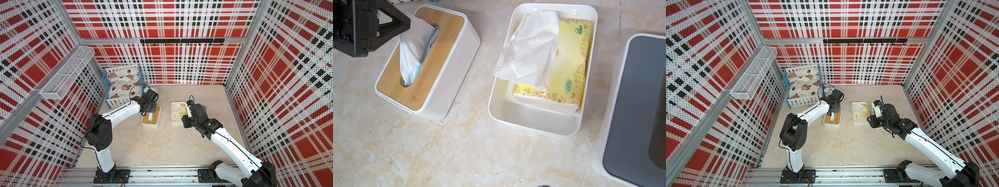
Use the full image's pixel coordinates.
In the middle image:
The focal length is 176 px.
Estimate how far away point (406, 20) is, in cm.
26.0
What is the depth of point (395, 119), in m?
0.36
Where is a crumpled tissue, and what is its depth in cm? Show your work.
Pixel: (529, 50)
Edges: (509, 38), (556, 54)
Size in pixels = √((556 − 509)² + (54 − 38)²) = 50 px
Actual size ≈ 7.8 cm
Distance = focal length × actual size / size in pixels = 176 × 7.8 / 50 = 27.5 cm
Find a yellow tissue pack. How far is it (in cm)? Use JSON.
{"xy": [572, 66], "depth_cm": 24.0}
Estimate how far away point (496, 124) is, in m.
0.30
